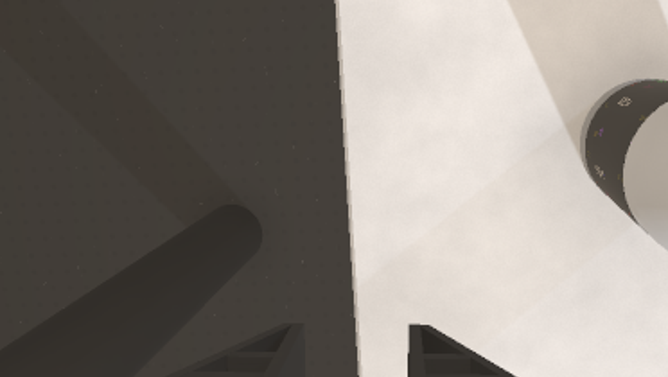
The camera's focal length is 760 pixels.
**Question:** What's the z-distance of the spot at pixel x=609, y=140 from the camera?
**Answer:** approximately 27.7 cm

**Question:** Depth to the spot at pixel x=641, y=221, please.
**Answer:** approximately 23.6 cm

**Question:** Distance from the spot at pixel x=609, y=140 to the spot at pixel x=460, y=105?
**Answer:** approximately 8.4 cm

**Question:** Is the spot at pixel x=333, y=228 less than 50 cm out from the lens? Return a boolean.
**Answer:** false

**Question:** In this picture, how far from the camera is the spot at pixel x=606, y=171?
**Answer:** approximately 27.9 cm

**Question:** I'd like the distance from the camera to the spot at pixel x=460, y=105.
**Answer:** approximately 34.5 cm

